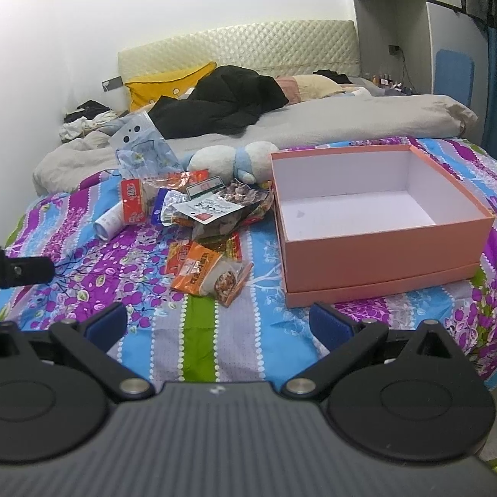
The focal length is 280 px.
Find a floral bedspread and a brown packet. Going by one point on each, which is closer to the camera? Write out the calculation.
Floral bedspread: pixel (179, 335), depth: about 38.3 cm
Brown packet: pixel (208, 273), depth: about 45.3 cm
Depths: 38.3 < 45.3
Closer: floral bedspread
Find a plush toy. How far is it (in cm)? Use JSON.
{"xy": [249, 163], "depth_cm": 65.4}
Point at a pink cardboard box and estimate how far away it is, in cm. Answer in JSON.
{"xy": [370, 221], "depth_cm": 51.1}
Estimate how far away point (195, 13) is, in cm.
162.1
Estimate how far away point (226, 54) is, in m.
1.748
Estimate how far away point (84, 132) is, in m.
1.751
